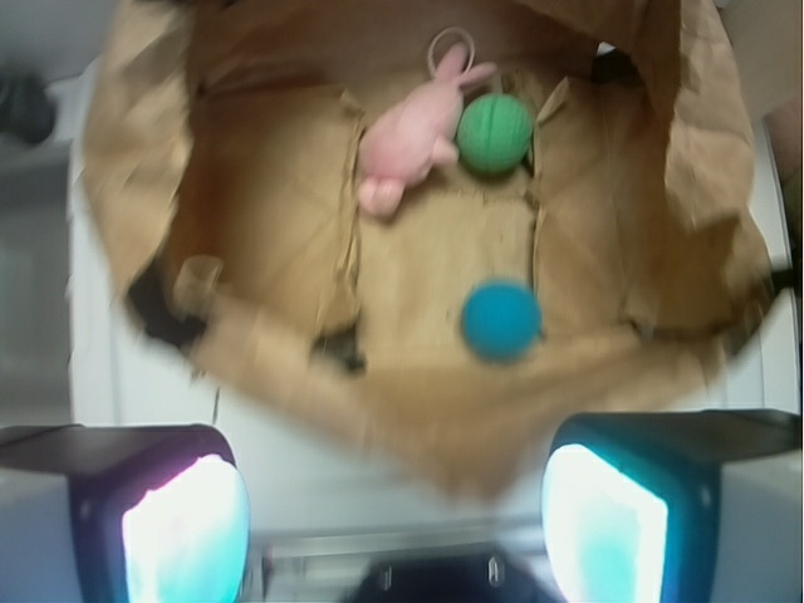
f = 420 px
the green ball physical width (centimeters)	3.8
